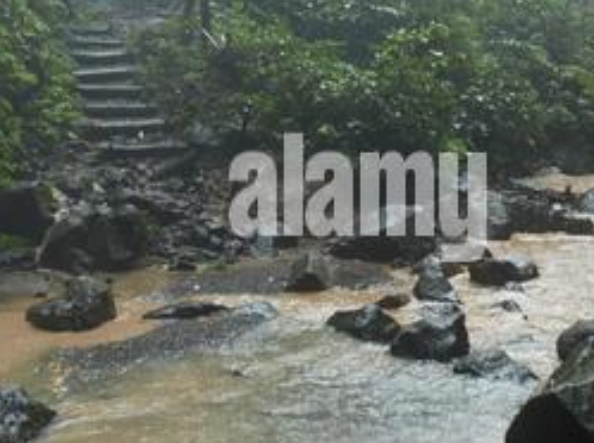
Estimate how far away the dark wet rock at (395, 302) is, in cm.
897.7
